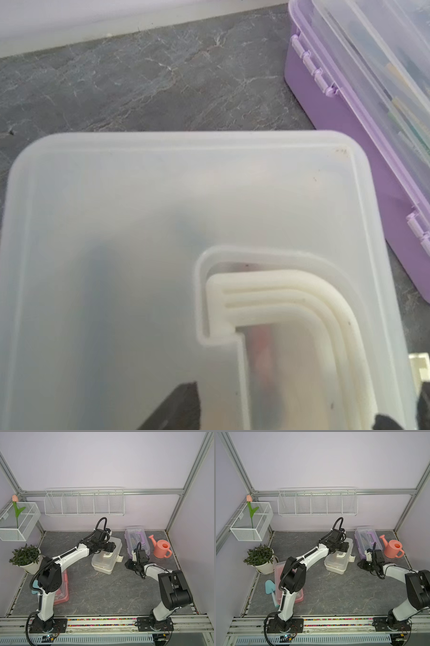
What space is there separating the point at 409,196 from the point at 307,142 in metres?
0.10

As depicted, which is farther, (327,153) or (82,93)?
(82,93)

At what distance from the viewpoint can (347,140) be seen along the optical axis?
13.3cm

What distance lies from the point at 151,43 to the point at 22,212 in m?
0.24

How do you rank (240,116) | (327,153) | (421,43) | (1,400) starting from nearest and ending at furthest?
(1,400), (327,153), (421,43), (240,116)

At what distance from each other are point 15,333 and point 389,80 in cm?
22.3

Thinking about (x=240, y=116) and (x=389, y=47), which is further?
(x=240, y=116)

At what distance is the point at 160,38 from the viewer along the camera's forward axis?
32.0 centimetres

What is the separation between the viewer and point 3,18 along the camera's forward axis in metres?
0.32

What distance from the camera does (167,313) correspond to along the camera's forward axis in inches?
4.77

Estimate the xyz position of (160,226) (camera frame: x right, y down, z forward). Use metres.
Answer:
(-0.019, 0.004, 0.130)

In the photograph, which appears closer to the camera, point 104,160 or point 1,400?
point 1,400

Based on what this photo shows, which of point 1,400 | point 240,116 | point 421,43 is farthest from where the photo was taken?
point 240,116

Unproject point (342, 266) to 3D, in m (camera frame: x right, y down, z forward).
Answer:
(0.051, 0.019, 0.119)

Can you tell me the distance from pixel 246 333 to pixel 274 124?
0.21 metres

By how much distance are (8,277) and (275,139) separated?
0.10 m

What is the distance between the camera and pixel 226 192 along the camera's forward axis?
132 millimetres

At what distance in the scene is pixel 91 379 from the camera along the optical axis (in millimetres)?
117

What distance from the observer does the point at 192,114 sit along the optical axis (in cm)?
29.3

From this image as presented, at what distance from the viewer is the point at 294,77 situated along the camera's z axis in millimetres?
284

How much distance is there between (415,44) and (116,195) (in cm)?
19.8

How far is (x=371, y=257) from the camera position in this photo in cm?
12.0

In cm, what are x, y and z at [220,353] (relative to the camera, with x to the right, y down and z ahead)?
(0.3, 4.6, 11.5)
